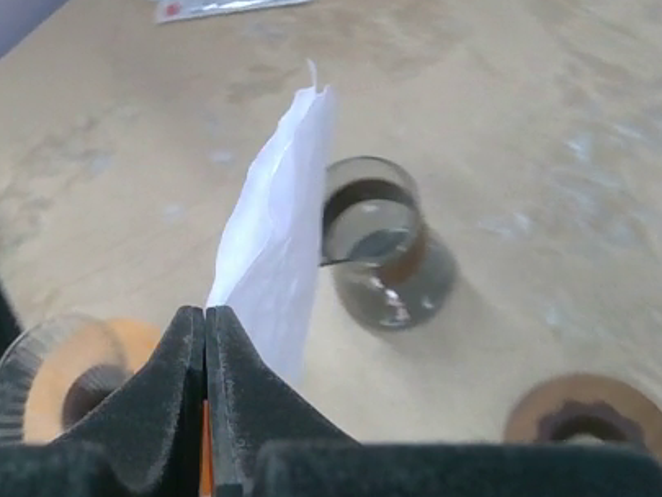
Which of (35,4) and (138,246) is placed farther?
(35,4)

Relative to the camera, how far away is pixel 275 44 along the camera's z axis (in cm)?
68.5

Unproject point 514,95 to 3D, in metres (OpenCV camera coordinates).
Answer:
(0.144, -0.123, 0.602)

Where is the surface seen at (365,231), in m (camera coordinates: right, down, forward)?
(0.021, -0.012, 0.484)

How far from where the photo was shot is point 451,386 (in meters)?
0.53

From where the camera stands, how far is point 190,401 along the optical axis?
0.306 ft

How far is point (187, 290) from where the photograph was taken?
60.5cm

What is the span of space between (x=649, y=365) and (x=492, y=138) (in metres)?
0.20

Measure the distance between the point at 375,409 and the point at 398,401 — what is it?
0.02m

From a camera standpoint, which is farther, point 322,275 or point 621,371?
point 322,275

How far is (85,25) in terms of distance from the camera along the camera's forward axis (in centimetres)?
76.8

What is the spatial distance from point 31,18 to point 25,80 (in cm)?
10.5

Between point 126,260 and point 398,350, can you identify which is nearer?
point 398,350

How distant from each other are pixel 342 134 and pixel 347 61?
77 millimetres

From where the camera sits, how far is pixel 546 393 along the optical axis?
485mm

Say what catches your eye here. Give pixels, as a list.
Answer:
- filter (280,223)

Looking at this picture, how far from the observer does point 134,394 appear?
0.09 m

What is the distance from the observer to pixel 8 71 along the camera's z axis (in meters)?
0.78
